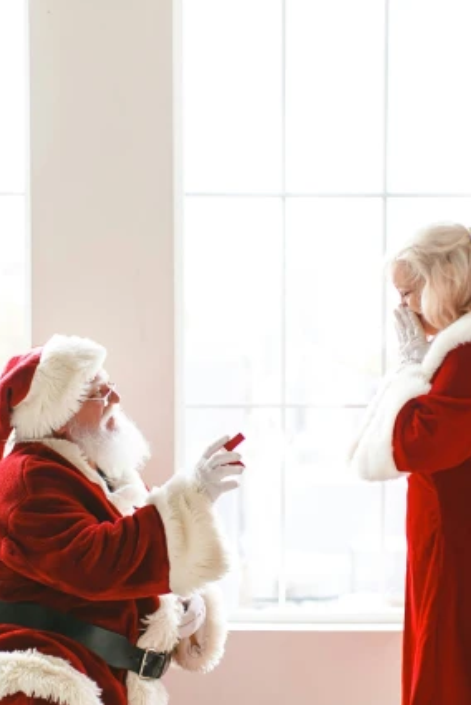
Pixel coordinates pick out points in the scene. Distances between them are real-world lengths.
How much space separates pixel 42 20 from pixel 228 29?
548 millimetres

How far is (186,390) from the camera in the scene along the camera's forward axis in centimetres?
373

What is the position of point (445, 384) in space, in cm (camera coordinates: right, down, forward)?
(47, 7, 288)

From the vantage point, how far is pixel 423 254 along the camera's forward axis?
302cm

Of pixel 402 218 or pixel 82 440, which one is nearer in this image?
pixel 82 440

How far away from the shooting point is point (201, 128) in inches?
148

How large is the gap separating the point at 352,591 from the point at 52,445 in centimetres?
118

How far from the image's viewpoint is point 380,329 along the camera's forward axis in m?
3.75

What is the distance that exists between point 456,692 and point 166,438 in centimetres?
113

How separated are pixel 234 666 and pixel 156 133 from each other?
4.94ft

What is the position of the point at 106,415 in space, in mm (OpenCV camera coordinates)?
(-314, 154, 3096)

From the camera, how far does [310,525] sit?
3713 millimetres

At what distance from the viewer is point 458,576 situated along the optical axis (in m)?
2.88

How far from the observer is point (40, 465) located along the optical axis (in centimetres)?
288

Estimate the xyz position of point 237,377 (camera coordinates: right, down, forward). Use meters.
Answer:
(0.01, 0.07, 3.74)

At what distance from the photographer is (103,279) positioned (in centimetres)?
357

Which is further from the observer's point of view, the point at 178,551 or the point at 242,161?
the point at 242,161

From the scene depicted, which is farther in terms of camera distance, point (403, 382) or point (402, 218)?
point (402, 218)

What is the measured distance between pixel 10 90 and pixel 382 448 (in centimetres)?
165

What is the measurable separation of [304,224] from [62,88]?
79 centimetres

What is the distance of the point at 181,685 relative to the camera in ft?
11.6
